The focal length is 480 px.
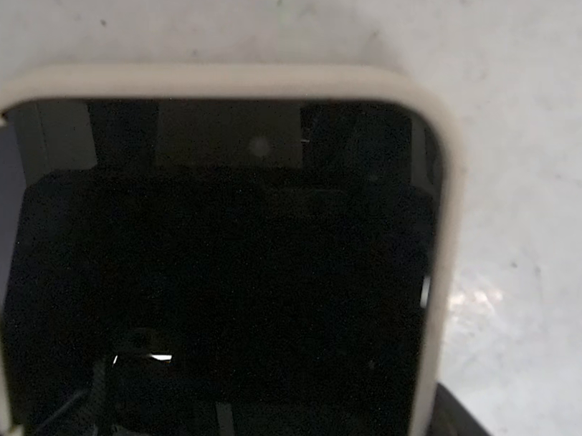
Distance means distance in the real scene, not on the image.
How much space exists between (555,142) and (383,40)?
0.114 feet

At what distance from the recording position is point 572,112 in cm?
8.5

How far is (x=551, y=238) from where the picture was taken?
0.096 m

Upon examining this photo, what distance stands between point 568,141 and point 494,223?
0.017m

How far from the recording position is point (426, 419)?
0.308 feet

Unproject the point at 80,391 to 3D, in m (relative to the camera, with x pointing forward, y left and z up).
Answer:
(0.084, 0.037, -0.028)

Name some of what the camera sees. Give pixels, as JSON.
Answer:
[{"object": "phone", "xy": [216, 281]}]

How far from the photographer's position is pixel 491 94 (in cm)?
8.2

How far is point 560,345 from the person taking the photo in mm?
107

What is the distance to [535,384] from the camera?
0.110 m

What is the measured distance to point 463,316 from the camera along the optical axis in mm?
101

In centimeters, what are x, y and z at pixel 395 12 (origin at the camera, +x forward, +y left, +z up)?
(7.3, -1.6, 3.0)

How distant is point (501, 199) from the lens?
3.58 inches

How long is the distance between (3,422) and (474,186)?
87 mm

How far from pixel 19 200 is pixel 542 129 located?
0.086 m
